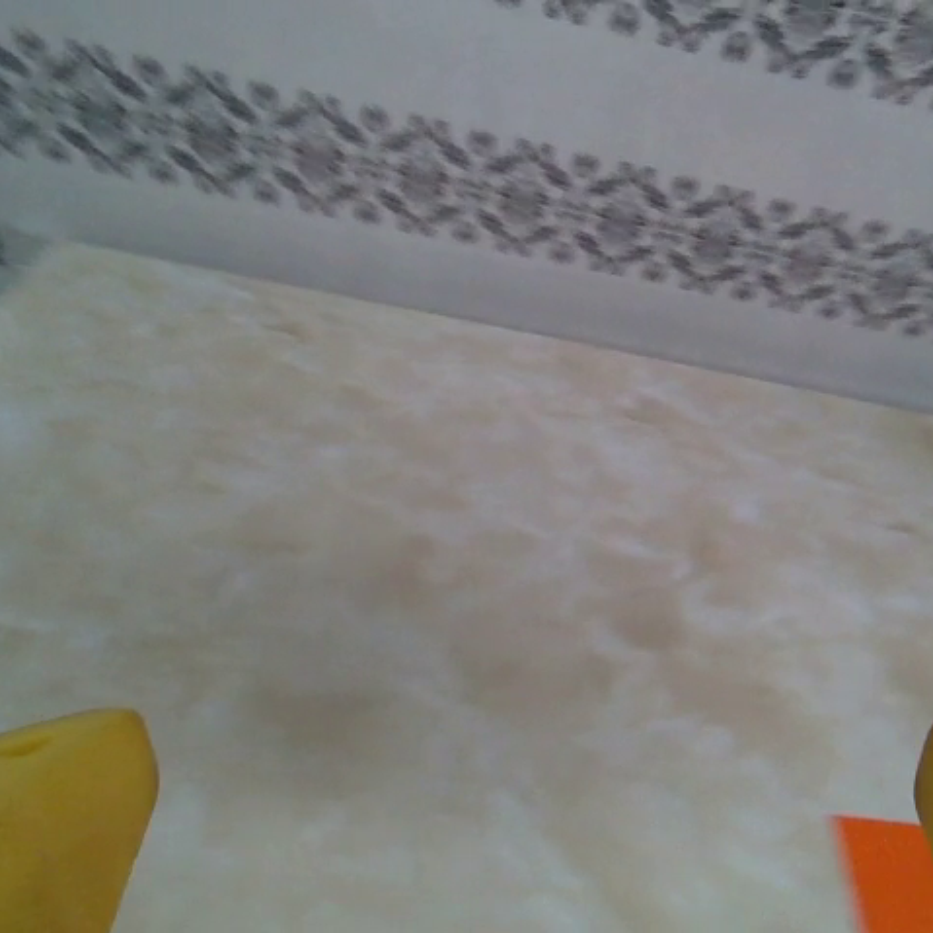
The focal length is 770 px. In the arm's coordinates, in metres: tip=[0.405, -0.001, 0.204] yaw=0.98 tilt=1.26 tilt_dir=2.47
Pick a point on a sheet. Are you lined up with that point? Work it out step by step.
Sheet: at (887, 877)
Where the gripper would land if lowered vertically: below the picture
Error right in the picture ≈ 0.186 m
Error up in the picture ≈ 0.057 m
Picture right, in the arm's axes = (cos(yaw), sin(yaw)) = (cos(0.98), sin(0.98)) = (0.557, 0.830)
Picture up, in the arm's axes = (-sin(yaw), cos(yaw)) = (-0.830, 0.557)
Move = error right × picture right + error up × picture up = 0.186 × (0.557, 0.830) + 0.057 × (-0.830, 0.557) = (0.056, 0.186) m
Target = tip + move = (0.405, -0.001) + (0.056, 0.186) = (0.461, 0.185) m
Distance to move = √(0.056² + 0.186²) = 0.194 m
Lined up (within 0.02 m)? 0.194 ≥ 0.02, so no
